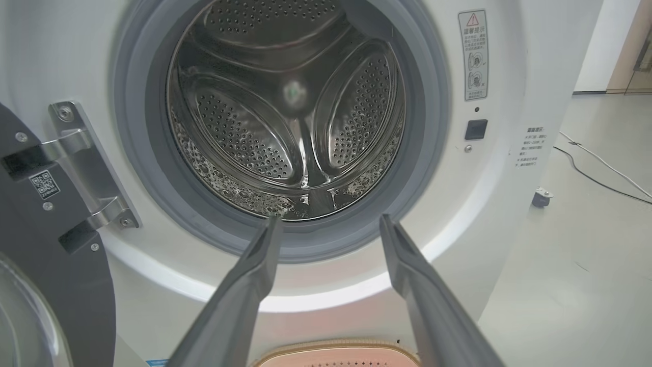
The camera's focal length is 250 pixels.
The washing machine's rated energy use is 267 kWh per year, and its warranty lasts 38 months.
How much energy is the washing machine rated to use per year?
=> 267 kWh per year
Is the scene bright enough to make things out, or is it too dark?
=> The scene is brightly lit and easy to make out.
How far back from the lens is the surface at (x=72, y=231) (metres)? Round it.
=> 0.22
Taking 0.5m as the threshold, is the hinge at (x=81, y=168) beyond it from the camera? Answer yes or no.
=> No.
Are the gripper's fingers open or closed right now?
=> The gripper is open, with a wide gap between its two fingers.
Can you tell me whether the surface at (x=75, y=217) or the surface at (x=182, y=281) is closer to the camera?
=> surface at (x=75, y=217)
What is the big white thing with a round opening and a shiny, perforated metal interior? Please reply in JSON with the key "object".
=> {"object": "washing machine"}
